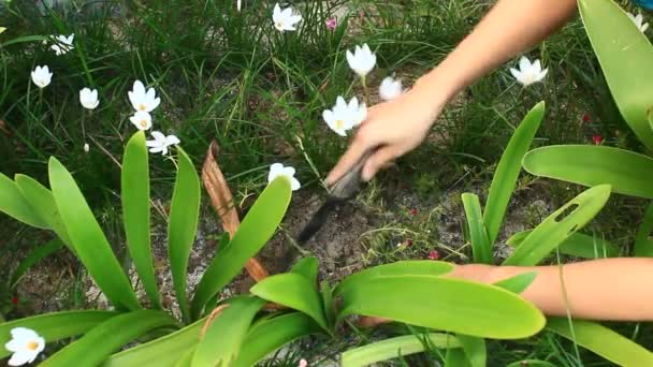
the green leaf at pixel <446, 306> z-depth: 126 cm
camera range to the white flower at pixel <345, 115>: 148 cm
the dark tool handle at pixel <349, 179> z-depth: 145 cm
